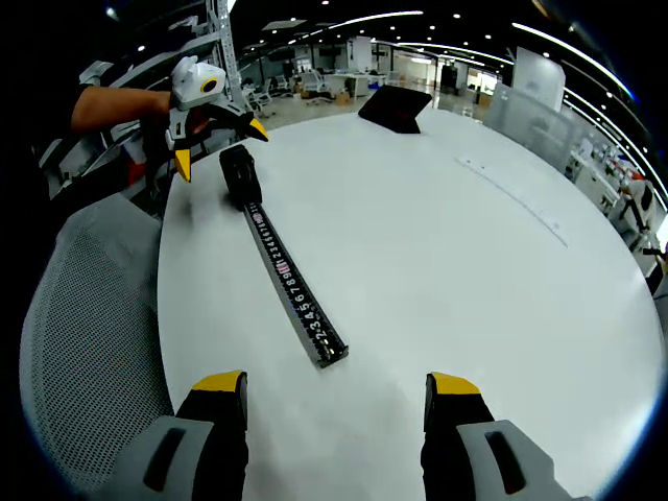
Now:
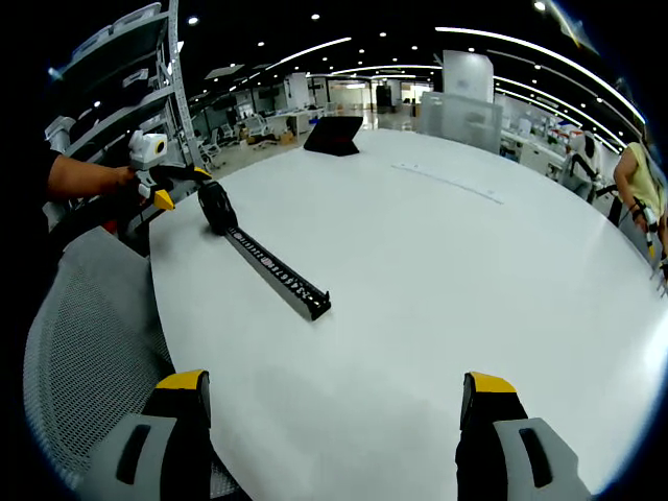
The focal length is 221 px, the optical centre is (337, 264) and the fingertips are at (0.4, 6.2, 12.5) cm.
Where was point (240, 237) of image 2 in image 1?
[259, 219]
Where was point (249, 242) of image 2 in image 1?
[267, 227]
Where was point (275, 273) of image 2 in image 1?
[280, 270]
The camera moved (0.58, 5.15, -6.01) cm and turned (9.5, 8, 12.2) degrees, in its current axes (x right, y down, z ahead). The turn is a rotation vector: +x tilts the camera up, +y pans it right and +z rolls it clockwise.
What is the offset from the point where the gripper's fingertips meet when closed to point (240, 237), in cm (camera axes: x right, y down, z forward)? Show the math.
In image 1: (259, 219)
Lens distortion: small
Corrected for the turn = (259, 219) rotated by (-9.5, -8, -12.2) degrees = (219, 276)
Parallax in y = 276 - 237 = 39 px
Pixels from centre = 276 - 264 = 12 px
Depth = (focal length × move down - pixels from centre × move ahead) / parallax = (221 × 5.15 - 12 × (-6.01)) / 39 = (1138.15 - (-72.12)) / 39 = 1210.27 / 39 = 31.0 cm
Right of the camera ≈ -14.6 cm
Down from the camera ≈ -4.2 cm
Offset = (right, down, depth) - fingertips = (-14.6, -4.2, 31.0) - (0.4, 6.2, 12.5) = (-15.0, -10.4, 18.5) cm
Would closing now pinch that exact spot? no
